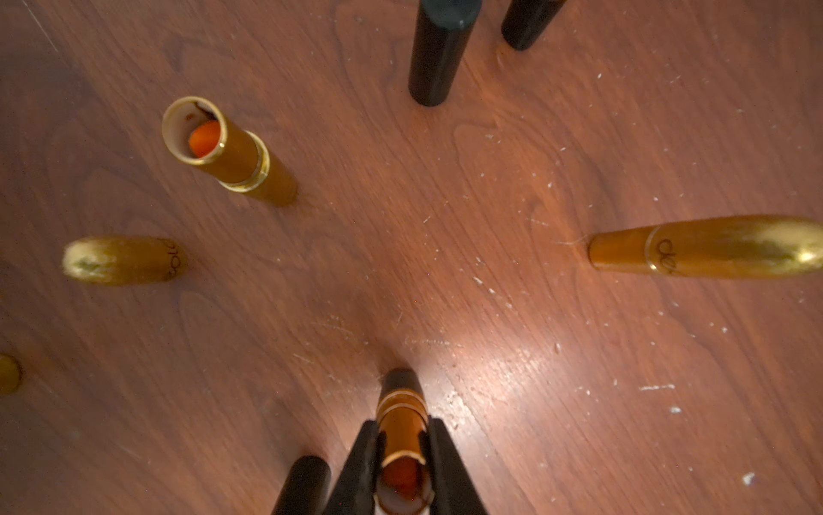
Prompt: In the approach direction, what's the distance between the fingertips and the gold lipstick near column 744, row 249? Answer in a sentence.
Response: The approach-axis offset between the TCP and the gold lipstick near column 744, row 249 is 17 millimeters.

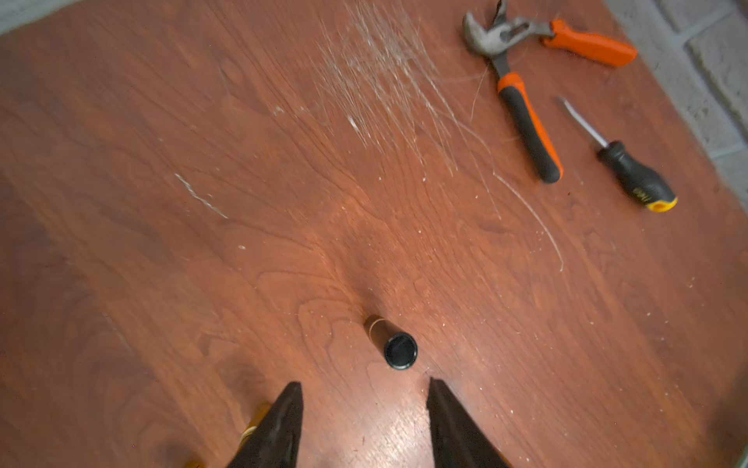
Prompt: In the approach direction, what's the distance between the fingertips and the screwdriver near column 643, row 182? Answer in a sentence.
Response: The approach-axis offset between the TCP and the screwdriver near column 643, row 182 is 214 millimeters.

